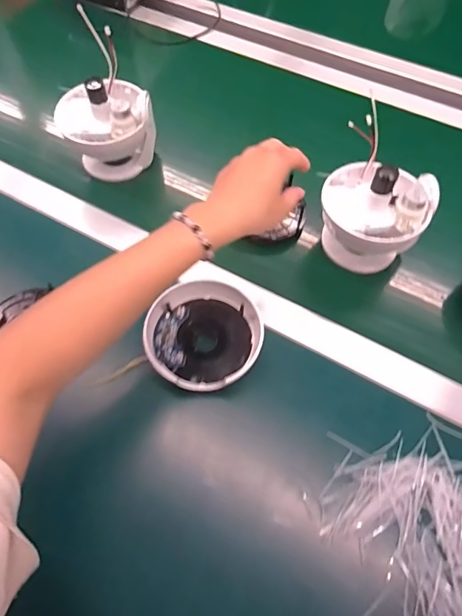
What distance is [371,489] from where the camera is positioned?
37.9 centimetres

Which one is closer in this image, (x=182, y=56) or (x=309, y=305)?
(x=309, y=305)

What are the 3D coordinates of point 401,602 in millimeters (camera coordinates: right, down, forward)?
(141, 243, 343)

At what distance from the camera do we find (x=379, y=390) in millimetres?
420

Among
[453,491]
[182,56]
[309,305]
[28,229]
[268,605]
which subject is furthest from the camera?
[182,56]

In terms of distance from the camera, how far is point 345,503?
1.235 feet

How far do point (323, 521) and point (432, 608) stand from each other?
0.341ft

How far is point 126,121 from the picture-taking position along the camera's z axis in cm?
51.0

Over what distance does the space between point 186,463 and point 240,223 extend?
22.8cm

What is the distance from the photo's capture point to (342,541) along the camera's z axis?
0.36 m

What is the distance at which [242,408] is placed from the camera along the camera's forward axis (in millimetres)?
418

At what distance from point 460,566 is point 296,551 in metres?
0.14

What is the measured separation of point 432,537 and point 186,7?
0.99 m

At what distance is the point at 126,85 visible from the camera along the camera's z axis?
0.56 m

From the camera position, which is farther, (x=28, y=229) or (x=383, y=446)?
(x=28, y=229)

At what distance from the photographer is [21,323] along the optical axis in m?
0.28

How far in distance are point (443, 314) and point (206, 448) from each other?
346mm

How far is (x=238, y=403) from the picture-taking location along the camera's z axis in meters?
0.42

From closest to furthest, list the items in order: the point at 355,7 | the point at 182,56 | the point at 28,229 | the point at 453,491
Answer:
the point at 453,491 < the point at 28,229 < the point at 182,56 < the point at 355,7

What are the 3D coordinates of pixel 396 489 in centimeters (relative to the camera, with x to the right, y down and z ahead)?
(15.1, 16.6, 37.9)

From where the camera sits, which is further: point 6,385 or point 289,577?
point 289,577

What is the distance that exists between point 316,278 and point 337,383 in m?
0.20

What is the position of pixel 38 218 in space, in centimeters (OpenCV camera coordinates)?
(-24.6, -11.4, 53.1)
